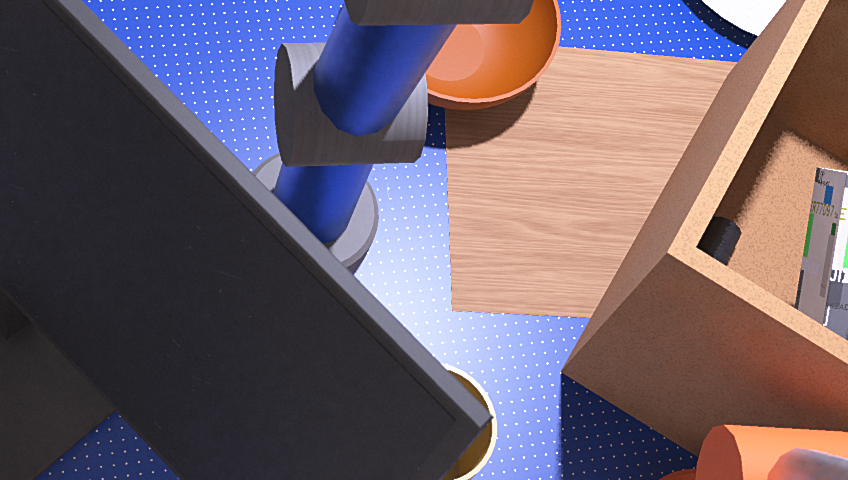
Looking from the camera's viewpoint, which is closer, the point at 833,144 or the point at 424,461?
the point at 424,461

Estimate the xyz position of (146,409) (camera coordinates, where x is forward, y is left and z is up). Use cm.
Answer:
(87.6, 15.1, -9.2)

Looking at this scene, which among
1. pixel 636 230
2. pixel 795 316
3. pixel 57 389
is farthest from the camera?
pixel 636 230

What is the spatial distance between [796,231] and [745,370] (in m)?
0.251

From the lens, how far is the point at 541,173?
1.211m

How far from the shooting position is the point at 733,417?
3.519 ft

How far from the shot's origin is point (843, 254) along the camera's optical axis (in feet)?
3.418

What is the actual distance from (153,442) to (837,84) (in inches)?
23.48

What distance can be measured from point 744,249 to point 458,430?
2.233 ft

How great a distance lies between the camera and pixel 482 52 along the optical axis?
1238 mm

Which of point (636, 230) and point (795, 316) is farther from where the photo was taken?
point (636, 230)

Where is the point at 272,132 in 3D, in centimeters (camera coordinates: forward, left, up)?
(117.7, 11.1, 7.9)

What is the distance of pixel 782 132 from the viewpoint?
49.97 inches

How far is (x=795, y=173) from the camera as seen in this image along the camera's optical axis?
49.46 inches

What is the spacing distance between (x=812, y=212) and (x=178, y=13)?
1.589 ft

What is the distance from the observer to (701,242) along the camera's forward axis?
1190 mm

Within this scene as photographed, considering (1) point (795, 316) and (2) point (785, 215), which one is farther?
(2) point (785, 215)

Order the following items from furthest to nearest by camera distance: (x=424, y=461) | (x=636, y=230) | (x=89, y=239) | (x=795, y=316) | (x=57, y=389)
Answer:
(x=636, y=230)
(x=57, y=389)
(x=795, y=316)
(x=89, y=239)
(x=424, y=461)

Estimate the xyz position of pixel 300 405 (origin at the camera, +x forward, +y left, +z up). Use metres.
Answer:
(0.688, 0.053, -0.071)

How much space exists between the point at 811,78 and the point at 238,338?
2.178 feet

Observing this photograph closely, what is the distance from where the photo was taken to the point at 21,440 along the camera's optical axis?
103.8 centimetres

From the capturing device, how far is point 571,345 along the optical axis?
1.160m

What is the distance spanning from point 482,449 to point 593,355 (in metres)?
0.117
